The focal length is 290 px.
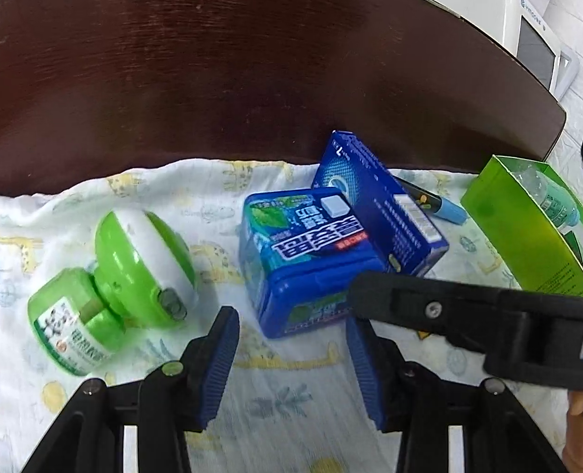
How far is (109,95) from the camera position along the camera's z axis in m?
0.120

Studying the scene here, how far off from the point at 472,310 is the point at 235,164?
0.524ft

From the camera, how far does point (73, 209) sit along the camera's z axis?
134 millimetres

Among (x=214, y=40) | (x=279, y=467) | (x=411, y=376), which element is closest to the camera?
(x=411, y=376)

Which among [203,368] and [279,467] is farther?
[279,467]

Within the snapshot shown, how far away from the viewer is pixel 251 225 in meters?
0.124

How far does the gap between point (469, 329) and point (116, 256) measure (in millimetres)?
121

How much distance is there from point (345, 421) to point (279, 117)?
18.0 cm

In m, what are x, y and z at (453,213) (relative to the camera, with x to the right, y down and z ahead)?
(0.151, -0.022, 0.237)

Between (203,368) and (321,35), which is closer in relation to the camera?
(203,368)

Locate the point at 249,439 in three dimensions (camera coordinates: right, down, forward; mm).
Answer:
(-20, 93, 106)

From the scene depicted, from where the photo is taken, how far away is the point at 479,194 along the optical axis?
252 millimetres

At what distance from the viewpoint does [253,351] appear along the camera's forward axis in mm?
136

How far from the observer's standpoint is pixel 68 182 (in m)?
0.146

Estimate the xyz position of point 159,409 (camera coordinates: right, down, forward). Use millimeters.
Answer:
(-35, 45, 59)

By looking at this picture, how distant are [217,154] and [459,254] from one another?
0.699 feet

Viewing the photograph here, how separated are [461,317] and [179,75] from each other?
0.168m

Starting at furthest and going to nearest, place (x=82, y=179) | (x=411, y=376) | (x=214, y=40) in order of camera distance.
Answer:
(x=82, y=179) > (x=214, y=40) > (x=411, y=376)

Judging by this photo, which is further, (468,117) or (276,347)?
(468,117)

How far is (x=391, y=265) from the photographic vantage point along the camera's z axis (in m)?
0.146

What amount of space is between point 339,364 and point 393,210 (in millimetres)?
87

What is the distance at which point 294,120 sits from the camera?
0.178 m

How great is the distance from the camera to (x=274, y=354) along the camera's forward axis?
5.38 inches
